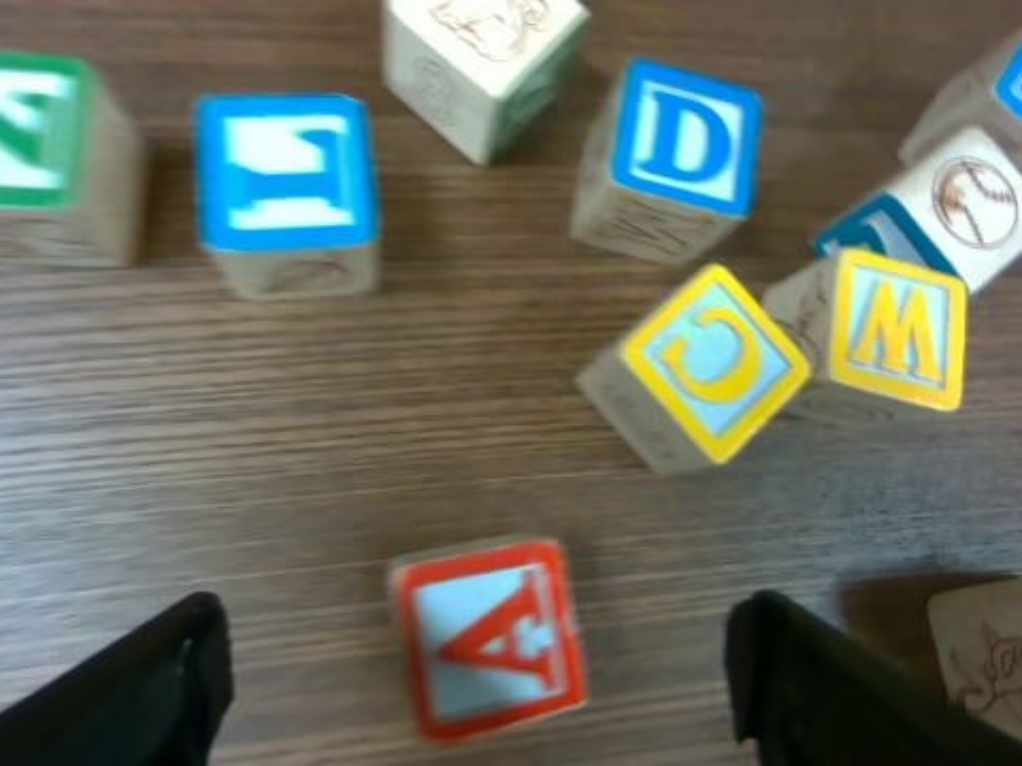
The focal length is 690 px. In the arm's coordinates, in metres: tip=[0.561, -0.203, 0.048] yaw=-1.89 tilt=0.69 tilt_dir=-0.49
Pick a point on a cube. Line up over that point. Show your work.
Cube: at (490, 635)
Spot straight below the gripper: (466, 610)
Offset right in the image ≈ 0.004 m
Offset up in the image ≈ -0.004 m
Image right, in the arm's axes = (cos(yaw), sin(yaw)) = (cos(-1.89), sin(-1.89)) = (-0.314, -0.949)
Image up, in the arm's axes = (-sin(yaw), cos(yaw)) = (0.949, -0.314)
Move = offset right × image right + offset up × image up = 0.004 × (-0.314, -0.949) + (-0.004) × (0.949, -0.314) = (-0.005, -0.003) m
Goal = tip + move = (0.561, -0.203) + (-0.005, -0.003) = (0.556, -0.206) m
Length of the move = √((-0.005)² + (-0.003)²) = 0.006 m
Lined up already (within 0.02 m)? 0.006 < 0.02, so yes
